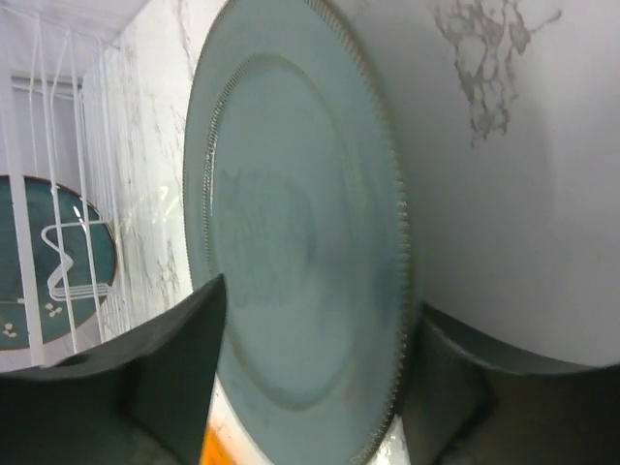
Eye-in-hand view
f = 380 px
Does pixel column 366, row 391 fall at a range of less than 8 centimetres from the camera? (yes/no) No.
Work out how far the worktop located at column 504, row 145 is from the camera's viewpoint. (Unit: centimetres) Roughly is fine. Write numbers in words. Eleven centimetres.
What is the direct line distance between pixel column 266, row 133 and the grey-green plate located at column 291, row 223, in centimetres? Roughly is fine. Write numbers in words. Five centimetres.
